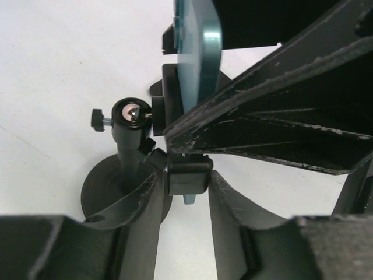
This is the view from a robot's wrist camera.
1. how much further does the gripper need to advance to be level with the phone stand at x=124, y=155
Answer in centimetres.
4.6
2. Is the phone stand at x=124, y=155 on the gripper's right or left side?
left
